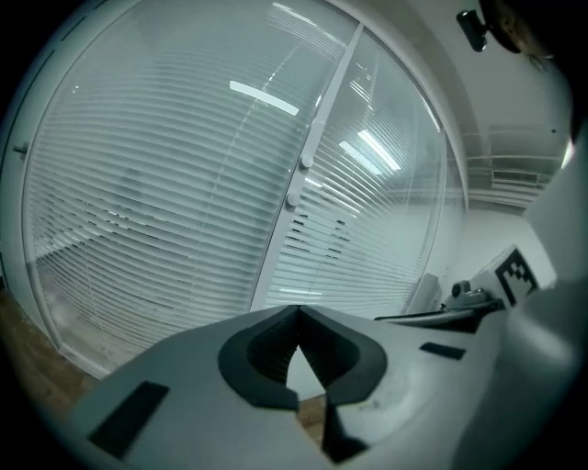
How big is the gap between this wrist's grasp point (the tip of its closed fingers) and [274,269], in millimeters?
286

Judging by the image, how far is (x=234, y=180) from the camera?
305mm

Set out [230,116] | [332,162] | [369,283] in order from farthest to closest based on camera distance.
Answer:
[369,283]
[332,162]
[230,116]

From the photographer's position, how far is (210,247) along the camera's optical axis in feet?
1.026

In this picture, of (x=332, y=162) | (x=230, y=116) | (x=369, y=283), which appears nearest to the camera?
(x=230, y=116)

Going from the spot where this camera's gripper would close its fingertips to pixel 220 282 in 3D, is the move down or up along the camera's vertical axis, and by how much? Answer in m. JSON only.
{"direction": "down", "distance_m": 0.073}

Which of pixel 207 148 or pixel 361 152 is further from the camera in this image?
pixel 361 152

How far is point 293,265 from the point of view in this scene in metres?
0.419

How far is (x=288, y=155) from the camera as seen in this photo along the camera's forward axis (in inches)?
13.15

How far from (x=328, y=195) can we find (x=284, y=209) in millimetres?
154

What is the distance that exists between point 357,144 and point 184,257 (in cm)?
63.8

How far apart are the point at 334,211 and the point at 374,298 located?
0.542 metres

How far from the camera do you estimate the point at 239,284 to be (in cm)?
35.4

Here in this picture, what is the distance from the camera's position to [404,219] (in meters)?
0.616

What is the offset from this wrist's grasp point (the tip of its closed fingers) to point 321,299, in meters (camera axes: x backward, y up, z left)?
(-0.369, -0.185, -0.088)

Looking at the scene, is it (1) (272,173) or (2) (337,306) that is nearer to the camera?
(1) (272,173)

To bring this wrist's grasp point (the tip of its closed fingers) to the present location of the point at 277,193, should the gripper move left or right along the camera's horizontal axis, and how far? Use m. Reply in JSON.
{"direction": "left", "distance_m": 0.052}

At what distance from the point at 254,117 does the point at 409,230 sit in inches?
34.90

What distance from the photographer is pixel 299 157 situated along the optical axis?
0.336 m

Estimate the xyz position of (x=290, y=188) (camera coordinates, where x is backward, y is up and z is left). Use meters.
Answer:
(-0.348, 0.121, 0.011)

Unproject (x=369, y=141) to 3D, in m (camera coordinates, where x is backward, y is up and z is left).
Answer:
(-0.433, 0.358, -0.285)

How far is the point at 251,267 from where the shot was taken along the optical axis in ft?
1.170

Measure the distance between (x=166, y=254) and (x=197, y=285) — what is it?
4.44 inches

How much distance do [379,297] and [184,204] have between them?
925mm

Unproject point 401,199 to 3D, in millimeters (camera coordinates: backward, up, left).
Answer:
(-575, 176, -527)

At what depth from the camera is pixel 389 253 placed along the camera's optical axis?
605mm
